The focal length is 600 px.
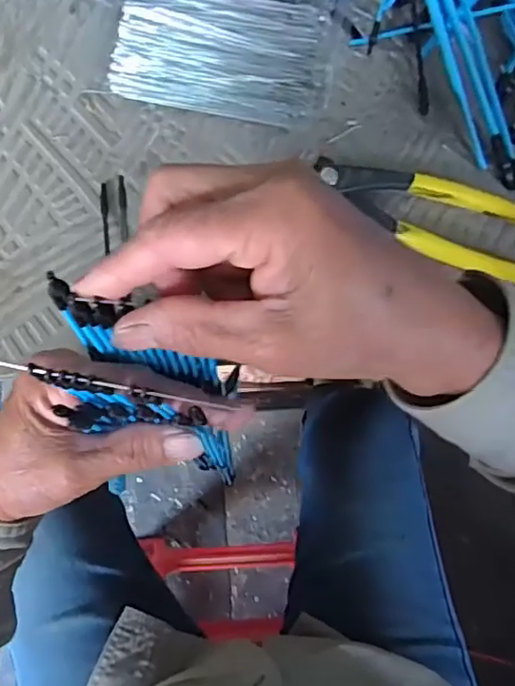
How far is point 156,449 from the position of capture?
0.835 ft

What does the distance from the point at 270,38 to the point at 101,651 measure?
0.46m

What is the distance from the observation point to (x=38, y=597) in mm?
469

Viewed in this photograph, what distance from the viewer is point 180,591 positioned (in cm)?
99.9

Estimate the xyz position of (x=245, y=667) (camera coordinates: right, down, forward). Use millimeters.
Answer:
(-10, 232, 414)

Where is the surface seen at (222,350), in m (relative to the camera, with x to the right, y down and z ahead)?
(-0.012, 0.004, 0.201)

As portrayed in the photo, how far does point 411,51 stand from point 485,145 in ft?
0.25

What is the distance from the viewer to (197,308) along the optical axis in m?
0.20

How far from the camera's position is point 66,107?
36.8 cm

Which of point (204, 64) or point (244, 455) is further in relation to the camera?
point (244, 455)

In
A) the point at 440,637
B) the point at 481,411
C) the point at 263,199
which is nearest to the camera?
the point at 263,199

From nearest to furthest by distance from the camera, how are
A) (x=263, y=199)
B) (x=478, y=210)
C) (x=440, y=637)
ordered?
(x=263, y=199)
(x=478, y=210)
(x=440, y=637)

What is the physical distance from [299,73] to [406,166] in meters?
0.09

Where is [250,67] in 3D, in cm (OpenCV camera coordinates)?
(-0.5, -16.7, 38.1)

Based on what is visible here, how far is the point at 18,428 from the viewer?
0.830 feet

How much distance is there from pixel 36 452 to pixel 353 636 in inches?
14.18

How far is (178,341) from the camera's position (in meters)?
0.20

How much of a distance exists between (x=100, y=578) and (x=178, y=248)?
0.39m

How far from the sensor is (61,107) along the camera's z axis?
1.208ft

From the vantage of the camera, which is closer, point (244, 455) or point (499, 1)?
point (499, 1)

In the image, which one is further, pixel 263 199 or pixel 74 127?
pixel 74 127

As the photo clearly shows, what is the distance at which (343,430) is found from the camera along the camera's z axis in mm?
520
